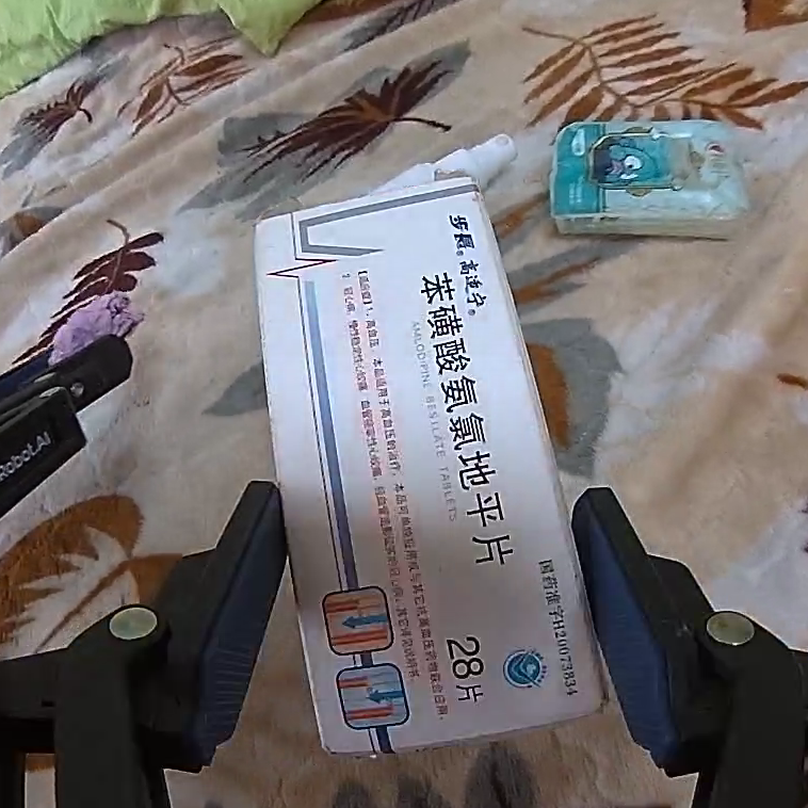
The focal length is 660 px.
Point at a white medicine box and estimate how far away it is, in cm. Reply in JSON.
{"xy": [416, 464], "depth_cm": 11.2}
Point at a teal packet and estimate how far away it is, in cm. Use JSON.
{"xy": [647, 180], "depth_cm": 24.3}
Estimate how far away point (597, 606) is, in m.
0.096
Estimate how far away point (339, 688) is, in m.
0.099
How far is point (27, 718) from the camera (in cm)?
5.8
